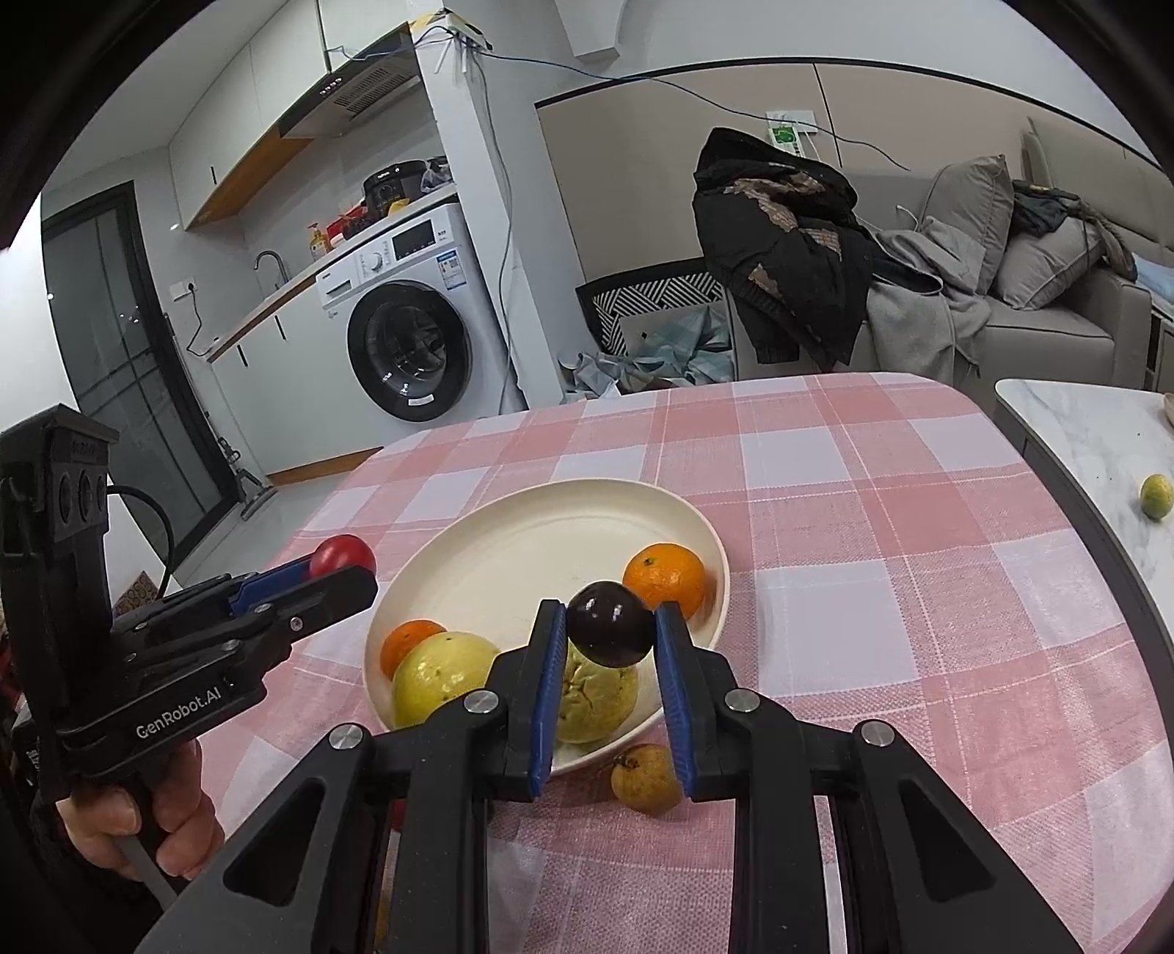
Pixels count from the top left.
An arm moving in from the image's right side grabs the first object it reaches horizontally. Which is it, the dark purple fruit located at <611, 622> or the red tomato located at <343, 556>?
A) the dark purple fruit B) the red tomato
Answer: A
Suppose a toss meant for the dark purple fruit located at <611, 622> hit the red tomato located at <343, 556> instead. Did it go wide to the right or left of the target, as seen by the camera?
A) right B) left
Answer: B
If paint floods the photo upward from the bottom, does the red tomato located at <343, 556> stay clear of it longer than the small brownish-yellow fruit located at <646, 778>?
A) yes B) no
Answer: A
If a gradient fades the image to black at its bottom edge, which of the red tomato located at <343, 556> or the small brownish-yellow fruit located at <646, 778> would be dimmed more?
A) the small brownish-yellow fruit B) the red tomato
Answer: A
